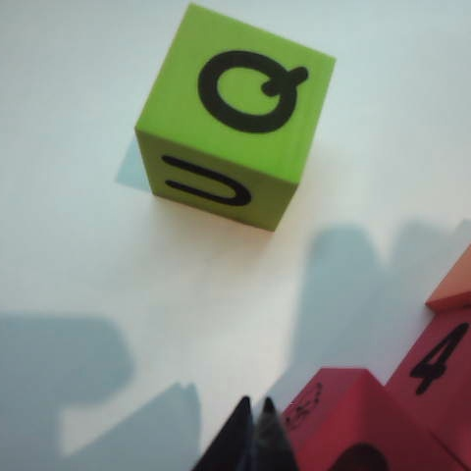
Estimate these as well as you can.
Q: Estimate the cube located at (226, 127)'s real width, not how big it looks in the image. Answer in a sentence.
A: My estimate is 5.2 cm.
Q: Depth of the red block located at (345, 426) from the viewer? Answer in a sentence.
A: That's 12.1 cm.
